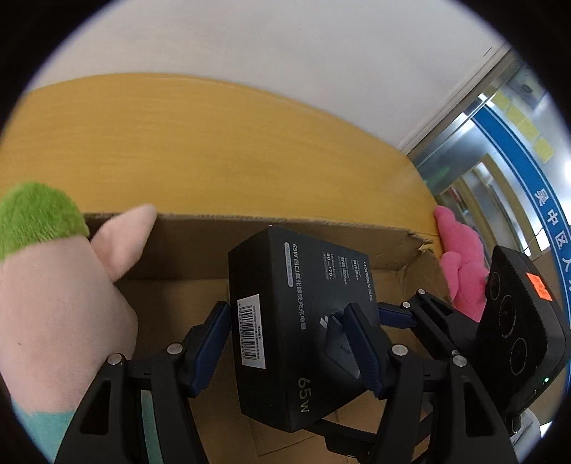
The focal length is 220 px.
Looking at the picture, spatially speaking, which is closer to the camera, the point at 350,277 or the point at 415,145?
the point at 350,277

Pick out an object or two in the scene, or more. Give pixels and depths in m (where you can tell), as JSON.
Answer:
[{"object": "plush toy", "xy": [54, 286]}, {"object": "open cardboard carton", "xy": [200, 250], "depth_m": 0.148}, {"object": "black charger box", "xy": [296, 321], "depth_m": 0.103}, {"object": "bright pink plush", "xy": [460, 264], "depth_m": 0.359}, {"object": "yellow table", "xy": [214, 143], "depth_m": 0.291}]

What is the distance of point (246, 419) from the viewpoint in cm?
14.0

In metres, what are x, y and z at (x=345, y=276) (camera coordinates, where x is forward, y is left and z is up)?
(0.138, -0.038, -0.019)

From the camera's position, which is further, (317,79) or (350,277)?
(317,79)

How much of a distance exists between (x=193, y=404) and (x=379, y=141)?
867 mm

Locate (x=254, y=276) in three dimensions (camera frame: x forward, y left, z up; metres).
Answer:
(0.113, 0.017, -0.015)

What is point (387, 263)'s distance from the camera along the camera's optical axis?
274mm

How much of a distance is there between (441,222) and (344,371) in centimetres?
53.8

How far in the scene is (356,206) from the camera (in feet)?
1.226

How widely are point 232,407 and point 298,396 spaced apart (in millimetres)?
95

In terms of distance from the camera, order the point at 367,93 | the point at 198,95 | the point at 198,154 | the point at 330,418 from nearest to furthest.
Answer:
the point at 330,418
the point at 198,154
the point at 198,95
the point at 367,93

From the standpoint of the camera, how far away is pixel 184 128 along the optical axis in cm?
27.9

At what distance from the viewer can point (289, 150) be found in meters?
0.368

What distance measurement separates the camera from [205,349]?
0.260 feet

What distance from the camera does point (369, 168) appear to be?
494 millimetres

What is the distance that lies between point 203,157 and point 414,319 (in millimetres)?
306

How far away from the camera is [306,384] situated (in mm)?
93
